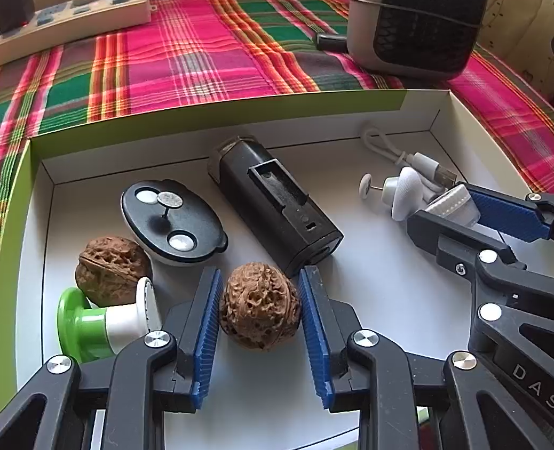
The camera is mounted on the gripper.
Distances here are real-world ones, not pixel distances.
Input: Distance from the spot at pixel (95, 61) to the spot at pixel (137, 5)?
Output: about 81 mm
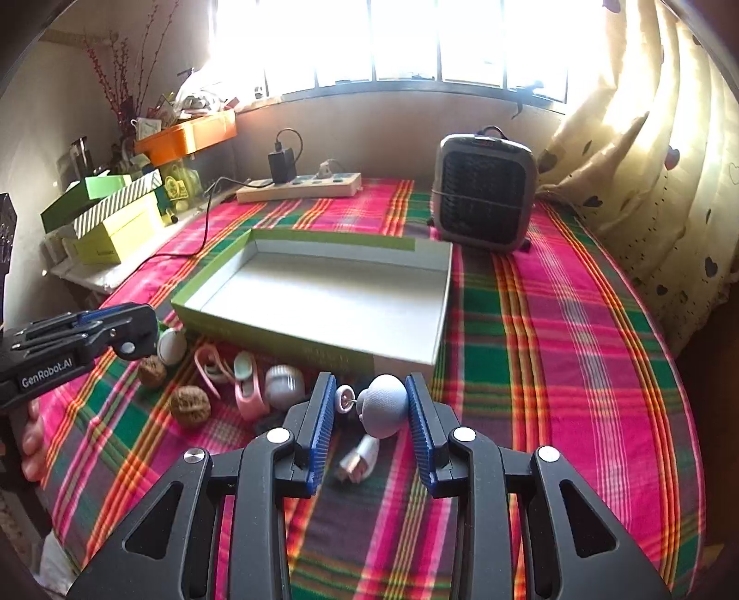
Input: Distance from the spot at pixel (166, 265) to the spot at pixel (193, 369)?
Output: about 246 mm
